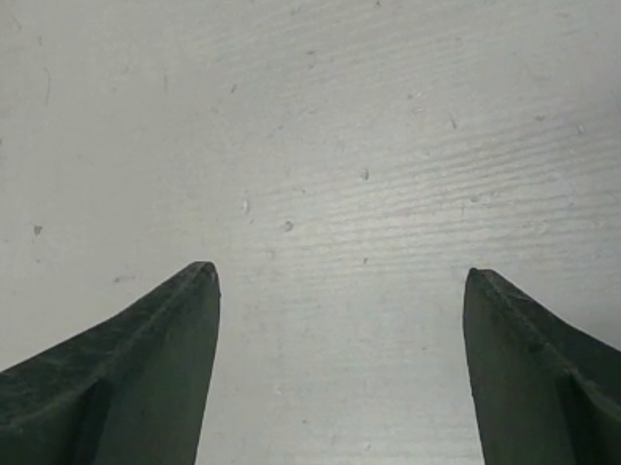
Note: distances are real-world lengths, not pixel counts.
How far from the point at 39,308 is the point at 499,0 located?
24.5 centimetres

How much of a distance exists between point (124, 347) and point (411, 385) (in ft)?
0.576

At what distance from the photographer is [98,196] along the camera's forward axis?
0.322 meters

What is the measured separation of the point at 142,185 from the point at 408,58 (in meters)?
0.130

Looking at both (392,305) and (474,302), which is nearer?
(474,302)

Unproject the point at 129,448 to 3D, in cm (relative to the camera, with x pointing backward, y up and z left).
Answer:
(-9.1, -2.7, 2.3)

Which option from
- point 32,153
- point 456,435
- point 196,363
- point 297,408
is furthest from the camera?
point 32,153

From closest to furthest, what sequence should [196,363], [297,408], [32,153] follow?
[196,363] < [297,408] < [32,153]

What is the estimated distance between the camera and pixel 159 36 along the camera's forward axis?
314 mm

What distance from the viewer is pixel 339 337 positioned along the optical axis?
270 mm

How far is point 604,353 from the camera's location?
9.4 cm

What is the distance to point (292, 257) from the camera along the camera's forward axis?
0.280 metres

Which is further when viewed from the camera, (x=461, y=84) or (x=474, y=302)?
(x=461, y=84)

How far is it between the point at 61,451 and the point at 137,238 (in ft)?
0.812

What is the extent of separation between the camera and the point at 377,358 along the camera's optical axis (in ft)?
0.861

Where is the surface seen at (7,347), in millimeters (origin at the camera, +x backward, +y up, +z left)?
(-340, -54, 142)

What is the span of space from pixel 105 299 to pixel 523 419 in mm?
251

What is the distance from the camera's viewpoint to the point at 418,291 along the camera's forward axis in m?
0.258

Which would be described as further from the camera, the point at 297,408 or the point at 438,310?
the point at 297,408

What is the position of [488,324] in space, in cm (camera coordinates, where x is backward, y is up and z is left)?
(-12.1, -1.6, -3.1)

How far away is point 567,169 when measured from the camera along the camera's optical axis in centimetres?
23.7

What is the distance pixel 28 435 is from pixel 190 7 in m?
0.272

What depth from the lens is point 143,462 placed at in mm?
98
